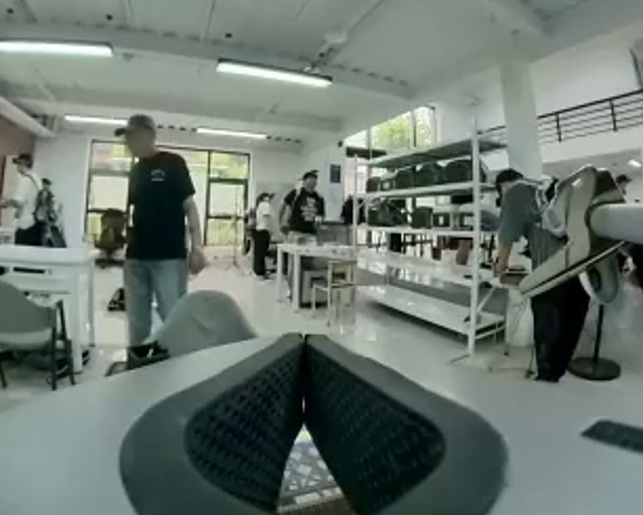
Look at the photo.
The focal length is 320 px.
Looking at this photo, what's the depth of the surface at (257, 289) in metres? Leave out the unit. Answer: 4.80
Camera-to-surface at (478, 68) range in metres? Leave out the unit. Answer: 2.77
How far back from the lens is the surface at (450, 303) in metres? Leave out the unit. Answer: 3.54
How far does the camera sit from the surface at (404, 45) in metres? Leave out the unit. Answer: 2.75
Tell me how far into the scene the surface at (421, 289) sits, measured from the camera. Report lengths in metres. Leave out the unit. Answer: 4.28
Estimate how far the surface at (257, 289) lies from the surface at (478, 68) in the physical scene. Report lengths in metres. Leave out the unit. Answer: 4.11
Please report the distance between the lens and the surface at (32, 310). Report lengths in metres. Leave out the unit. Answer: 1.21
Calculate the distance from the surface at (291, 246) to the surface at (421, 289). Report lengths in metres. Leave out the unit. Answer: 1.83
